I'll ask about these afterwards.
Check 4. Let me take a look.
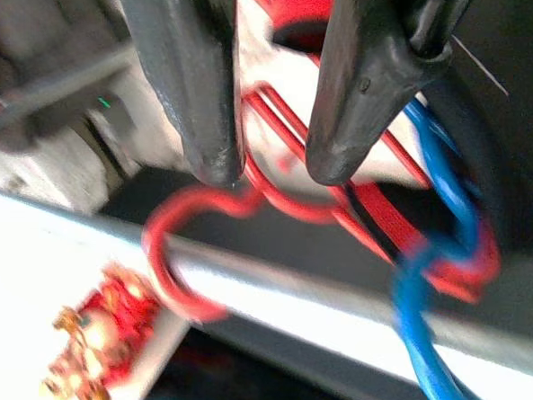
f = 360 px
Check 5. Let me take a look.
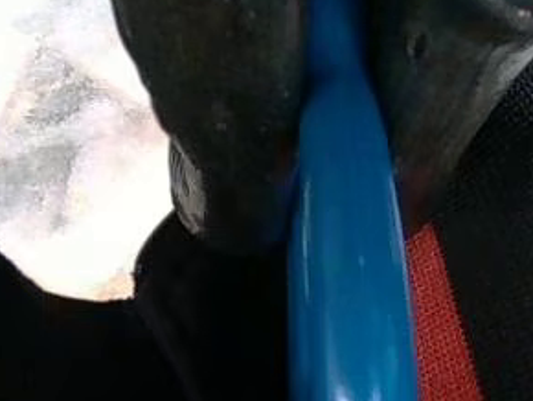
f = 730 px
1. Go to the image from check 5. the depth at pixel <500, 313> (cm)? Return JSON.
{"value_cm": 8.8}
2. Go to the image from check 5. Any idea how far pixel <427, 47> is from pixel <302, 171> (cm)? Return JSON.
{"value_cm": 1.5}
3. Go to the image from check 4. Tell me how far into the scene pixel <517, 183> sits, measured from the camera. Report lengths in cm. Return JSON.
{"value_cm": 10.5}
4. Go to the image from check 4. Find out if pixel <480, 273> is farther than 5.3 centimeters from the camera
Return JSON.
{"value": true}
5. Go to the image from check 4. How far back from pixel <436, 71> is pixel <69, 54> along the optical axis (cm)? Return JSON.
{"value_cm": 86.1}
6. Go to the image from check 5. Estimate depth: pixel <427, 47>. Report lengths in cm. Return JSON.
{"value_cm": 6.2}
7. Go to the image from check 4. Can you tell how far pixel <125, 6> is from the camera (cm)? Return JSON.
{"value_cm": 5.9}
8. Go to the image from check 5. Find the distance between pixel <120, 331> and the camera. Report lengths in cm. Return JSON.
{"value_cm": 10.5}
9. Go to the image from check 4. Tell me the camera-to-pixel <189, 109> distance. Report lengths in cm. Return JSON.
{"value_cm": 6.6}
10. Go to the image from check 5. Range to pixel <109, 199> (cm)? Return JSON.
{"value_cm": 83.0}
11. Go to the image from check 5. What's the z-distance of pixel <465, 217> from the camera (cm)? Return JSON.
{"value_cm": 9.5}
